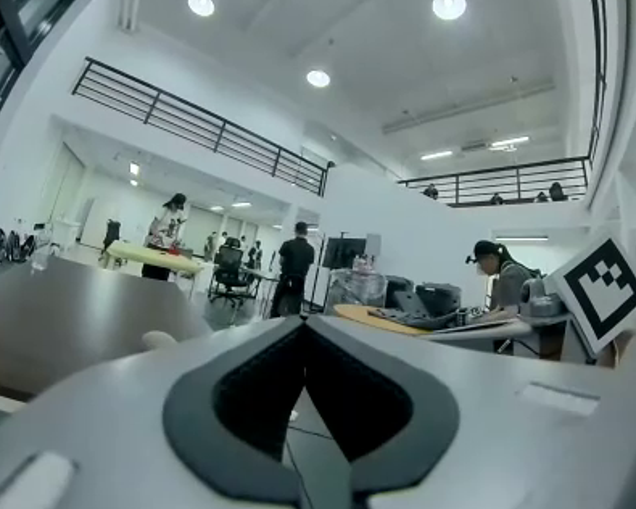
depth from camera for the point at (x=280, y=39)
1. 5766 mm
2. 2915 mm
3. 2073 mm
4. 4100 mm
4
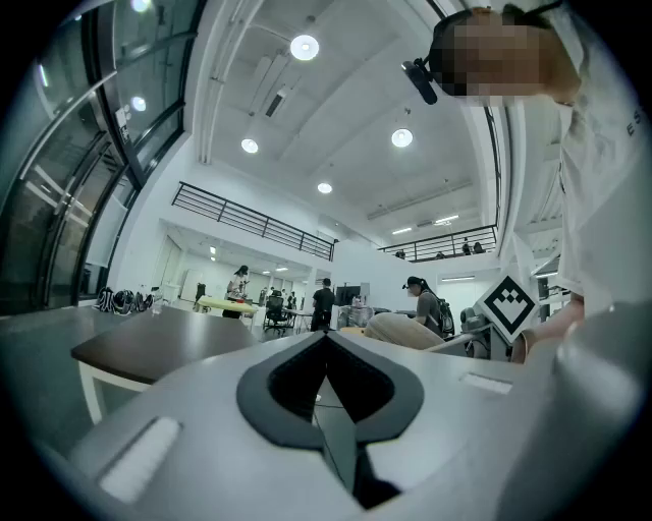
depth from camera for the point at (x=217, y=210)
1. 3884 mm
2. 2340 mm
1
